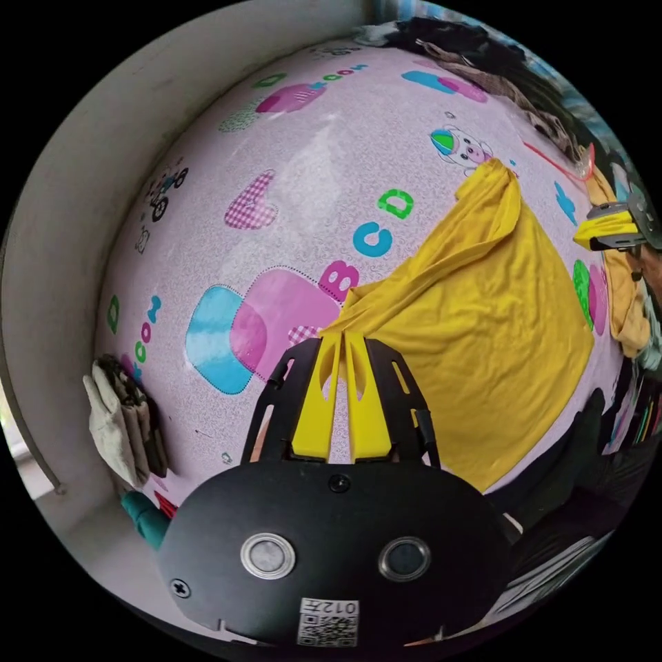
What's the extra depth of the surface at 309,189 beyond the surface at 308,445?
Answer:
18.6 centimeters
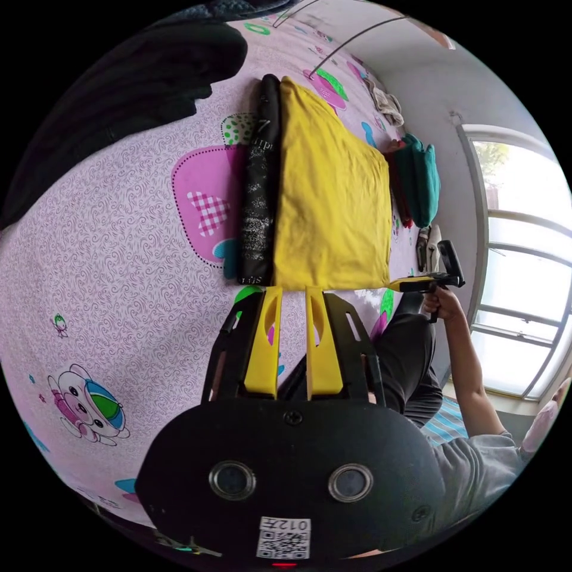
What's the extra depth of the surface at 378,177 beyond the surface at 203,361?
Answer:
15.8 centimeters
